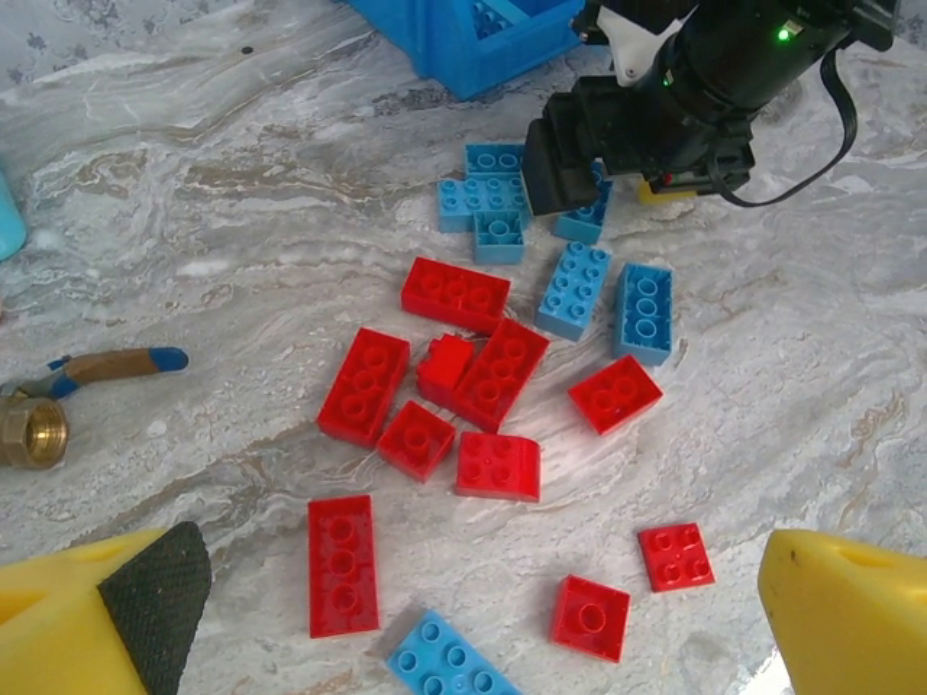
### To get the blue handle near (168, 359) more centred, should the arm rotate the camera a bit right?
no

### If some code reports x(the blue legos near (581, 277)) > x(the blue handle near (168, 359)) for this photo, which way across the image, left or right, does its x-axis run?
right

